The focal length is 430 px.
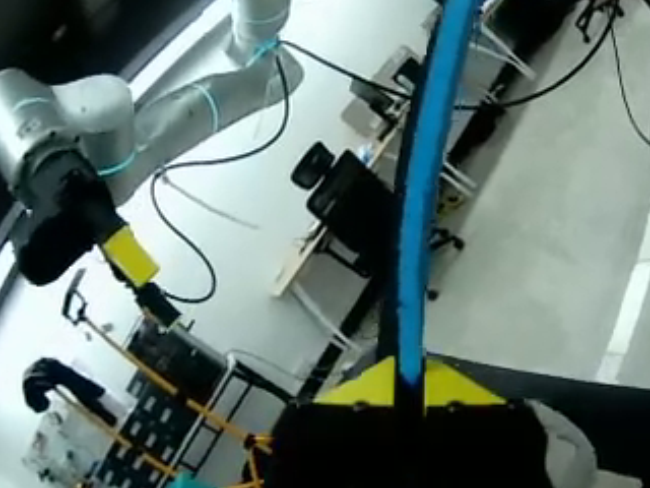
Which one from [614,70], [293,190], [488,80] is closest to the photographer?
[614,70]

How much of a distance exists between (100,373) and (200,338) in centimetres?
92.2

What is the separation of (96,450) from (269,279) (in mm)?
1989

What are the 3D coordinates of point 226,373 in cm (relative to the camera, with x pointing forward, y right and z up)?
(276.3, -68.6, -86.8)

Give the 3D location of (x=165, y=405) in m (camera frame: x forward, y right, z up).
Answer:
(2.710, -1.150, -1.126)

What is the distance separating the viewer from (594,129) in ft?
6.629

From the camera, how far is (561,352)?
1.322m

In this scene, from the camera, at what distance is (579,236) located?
162.6 cm

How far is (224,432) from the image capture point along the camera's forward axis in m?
3.165

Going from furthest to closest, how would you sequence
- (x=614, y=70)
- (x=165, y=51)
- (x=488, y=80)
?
(x=488, y=80) > (x=165, y=51) > (x=614, y=70)

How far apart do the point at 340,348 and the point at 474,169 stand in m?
1.861

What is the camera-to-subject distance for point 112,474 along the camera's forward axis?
2569 millimetres

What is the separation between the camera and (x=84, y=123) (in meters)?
0.432

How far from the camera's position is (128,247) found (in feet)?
0.936

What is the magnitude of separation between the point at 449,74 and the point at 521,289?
1.941m

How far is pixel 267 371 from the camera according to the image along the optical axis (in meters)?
3.302

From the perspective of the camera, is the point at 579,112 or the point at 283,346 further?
the point at 283,346

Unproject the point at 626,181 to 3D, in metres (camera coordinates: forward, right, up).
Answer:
(1.501, 1.290, 0.252)

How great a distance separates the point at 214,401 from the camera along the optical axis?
2.664 m

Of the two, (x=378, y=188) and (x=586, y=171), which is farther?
(x=378, y=188)

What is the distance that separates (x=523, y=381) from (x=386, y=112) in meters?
3.270

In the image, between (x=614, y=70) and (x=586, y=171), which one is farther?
(x=614, y=70)

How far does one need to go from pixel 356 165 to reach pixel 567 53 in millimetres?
2302
